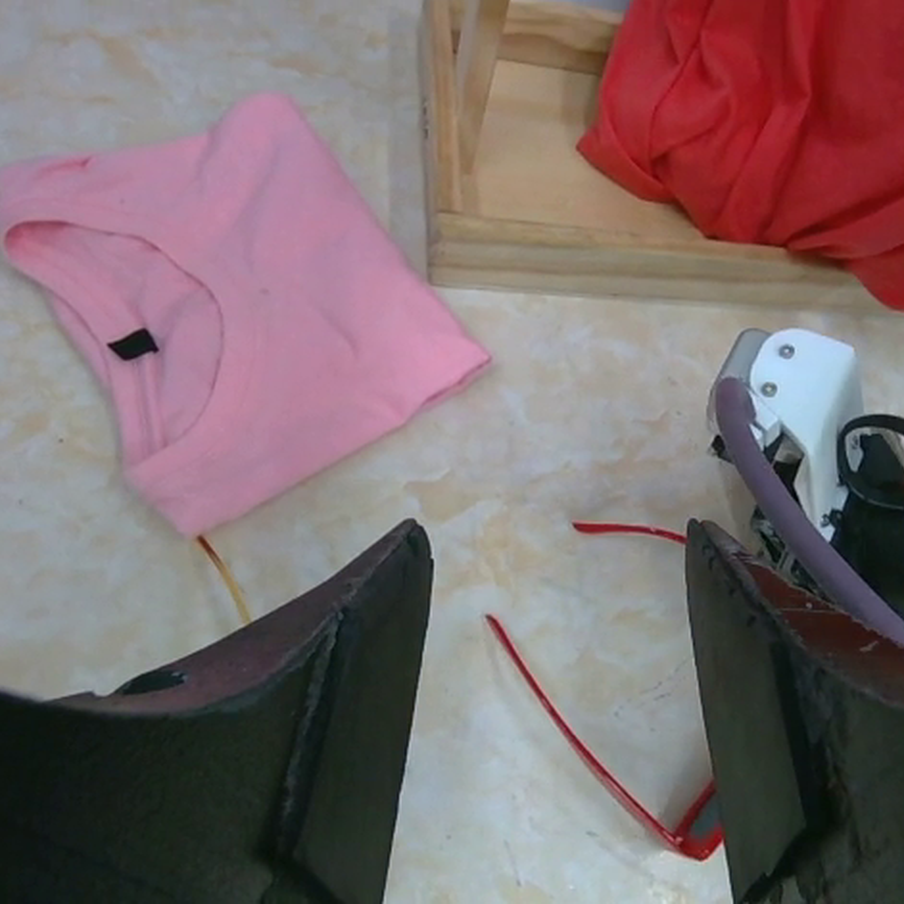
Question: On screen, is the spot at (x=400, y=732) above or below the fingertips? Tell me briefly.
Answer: In the shot, the spot at (x=400, y=732) is below the fingertips.

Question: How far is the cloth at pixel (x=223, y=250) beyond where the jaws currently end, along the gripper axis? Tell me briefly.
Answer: 27.7 cm or so.

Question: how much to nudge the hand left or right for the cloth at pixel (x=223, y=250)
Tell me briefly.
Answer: About 19.4 cm to the left.

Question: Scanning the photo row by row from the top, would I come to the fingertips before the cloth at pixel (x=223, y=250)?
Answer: No.

